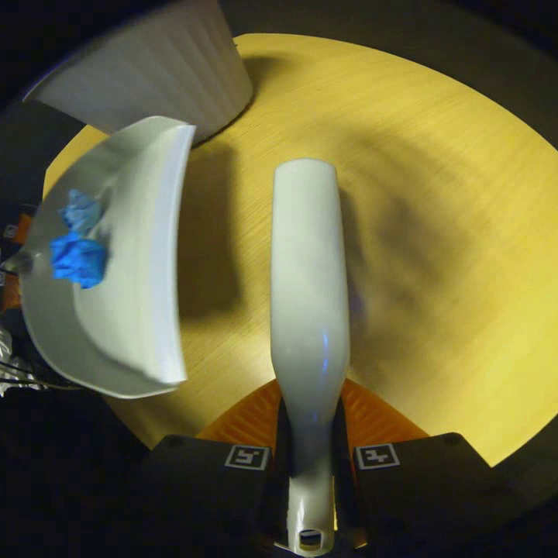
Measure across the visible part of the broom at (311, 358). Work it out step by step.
Physical size ≈ 3.1 cm
Edges: (271, 358), (349, 358)
Size in pixels = 349 - 271 = 78 px
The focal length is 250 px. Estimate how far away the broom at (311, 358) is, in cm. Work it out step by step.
Depth = focal length * physical size / size in pixels = 250 * 3.1 / 78 = 9.9 cm
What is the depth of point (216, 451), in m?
0.063
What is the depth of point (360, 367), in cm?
17.6
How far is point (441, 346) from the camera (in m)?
0.169
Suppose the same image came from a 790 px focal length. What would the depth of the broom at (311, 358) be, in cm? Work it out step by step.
Depth = focal length * physical size / size in pixels = 790 * 3.1 / 78 = 31.4 cm
